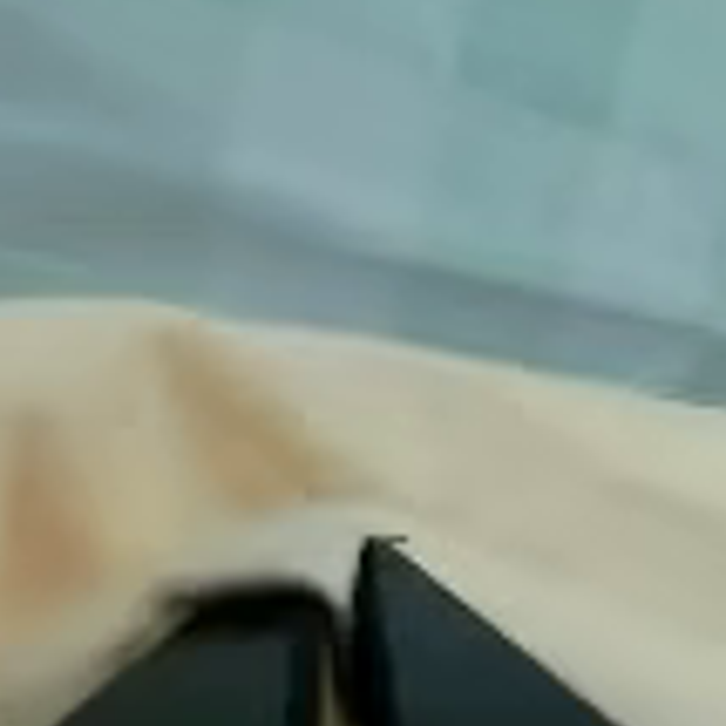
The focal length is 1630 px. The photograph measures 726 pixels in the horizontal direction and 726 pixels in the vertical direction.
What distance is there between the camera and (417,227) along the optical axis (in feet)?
0.798

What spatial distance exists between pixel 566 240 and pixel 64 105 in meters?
0.097

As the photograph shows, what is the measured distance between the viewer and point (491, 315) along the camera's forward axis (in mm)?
258

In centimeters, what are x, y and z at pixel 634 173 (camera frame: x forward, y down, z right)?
(27.4, -3.2, 4.6)

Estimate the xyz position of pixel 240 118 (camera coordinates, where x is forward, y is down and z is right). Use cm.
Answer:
(21.8, -3.3, -1.6)

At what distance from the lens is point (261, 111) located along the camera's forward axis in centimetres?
22.0

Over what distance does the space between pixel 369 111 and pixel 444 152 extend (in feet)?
0.055

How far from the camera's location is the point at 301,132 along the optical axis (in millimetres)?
225

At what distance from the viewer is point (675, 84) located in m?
0.275

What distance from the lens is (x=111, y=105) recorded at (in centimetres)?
20.4

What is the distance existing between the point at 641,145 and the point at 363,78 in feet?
0.209

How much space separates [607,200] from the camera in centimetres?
27.0

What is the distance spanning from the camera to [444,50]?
9.40 inches

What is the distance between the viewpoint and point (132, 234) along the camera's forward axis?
0.210m

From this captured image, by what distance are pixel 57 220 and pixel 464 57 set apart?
7.2 cm

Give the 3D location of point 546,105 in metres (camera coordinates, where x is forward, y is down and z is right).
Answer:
(0.256, -0.041, 0.029)

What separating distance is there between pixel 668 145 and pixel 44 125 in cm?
12.1
